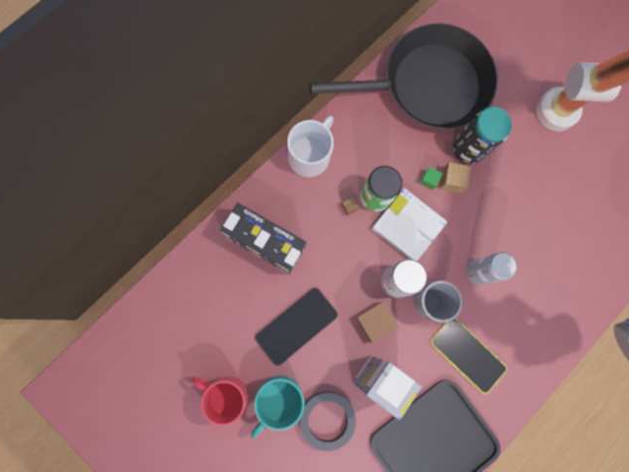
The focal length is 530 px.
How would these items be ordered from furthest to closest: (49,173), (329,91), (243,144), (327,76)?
(327,76) > (243,144) > (329,91) > (49,173)

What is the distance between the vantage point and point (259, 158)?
5.955 ft

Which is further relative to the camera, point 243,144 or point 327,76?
point 327,76

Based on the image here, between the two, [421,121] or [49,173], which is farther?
[421,121]

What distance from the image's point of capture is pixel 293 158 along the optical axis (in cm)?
105.2

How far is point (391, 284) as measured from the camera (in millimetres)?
994

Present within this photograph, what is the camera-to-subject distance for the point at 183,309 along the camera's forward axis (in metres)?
1.068

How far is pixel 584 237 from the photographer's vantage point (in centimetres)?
113.4

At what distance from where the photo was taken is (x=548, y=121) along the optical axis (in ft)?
3.747

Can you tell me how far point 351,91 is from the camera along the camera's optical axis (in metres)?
1.113

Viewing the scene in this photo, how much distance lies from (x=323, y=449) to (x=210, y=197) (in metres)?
1.005

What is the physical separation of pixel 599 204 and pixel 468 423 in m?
0.548

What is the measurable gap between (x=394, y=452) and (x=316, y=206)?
1.680 ft

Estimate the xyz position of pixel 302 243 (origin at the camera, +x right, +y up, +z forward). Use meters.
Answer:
(-0.023, -0.014, 1.010)

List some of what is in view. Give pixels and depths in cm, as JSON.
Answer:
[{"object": "box", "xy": [376, 322], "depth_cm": 104.6}, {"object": "cube", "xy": [455, 177], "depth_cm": 109.2}, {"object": "mug", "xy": [310, 147], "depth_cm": 113.1}]

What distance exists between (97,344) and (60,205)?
0.283 meters

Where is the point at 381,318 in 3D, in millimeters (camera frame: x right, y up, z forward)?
(132, -161, 1047)

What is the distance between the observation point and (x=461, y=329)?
108.1cm
